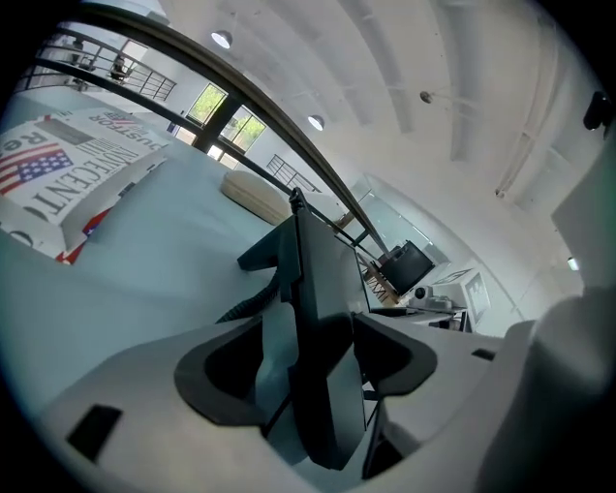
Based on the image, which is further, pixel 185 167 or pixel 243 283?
pixel 185 167

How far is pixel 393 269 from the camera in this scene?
1388mm

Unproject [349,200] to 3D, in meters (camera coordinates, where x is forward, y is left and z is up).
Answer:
(0.926, -0.273, 0.310)

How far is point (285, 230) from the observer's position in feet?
0.385

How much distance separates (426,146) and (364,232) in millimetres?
3391

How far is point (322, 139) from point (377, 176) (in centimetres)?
292.9

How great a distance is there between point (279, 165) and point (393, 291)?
6.546 meters

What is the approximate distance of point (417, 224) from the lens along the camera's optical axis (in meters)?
3.770

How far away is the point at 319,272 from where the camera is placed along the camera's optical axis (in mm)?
106

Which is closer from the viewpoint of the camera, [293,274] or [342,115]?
[293,274]

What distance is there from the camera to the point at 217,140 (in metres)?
0.408

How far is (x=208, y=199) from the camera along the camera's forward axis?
0.705 ft

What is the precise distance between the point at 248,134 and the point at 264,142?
867 mm

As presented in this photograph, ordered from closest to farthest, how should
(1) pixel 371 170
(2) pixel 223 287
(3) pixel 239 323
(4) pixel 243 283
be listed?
1. (3) pixel 239 323
2. (2) pixel 223 287
3. (4) pixel 243 283
4. (1) pixel 371 170

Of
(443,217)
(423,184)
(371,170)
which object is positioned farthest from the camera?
(371,170)

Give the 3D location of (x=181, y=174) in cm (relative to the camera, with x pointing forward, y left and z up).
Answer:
(19.7, 22.6, 12.7)

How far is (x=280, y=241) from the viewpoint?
0.387ft

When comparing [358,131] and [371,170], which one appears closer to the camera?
[371,170]

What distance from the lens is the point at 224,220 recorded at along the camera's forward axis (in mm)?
207

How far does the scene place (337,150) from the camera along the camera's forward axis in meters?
4.120

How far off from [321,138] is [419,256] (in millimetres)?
5465

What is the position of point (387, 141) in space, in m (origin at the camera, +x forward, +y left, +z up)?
(3.144, -2.150, 2.829)

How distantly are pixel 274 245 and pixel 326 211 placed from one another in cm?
311.9
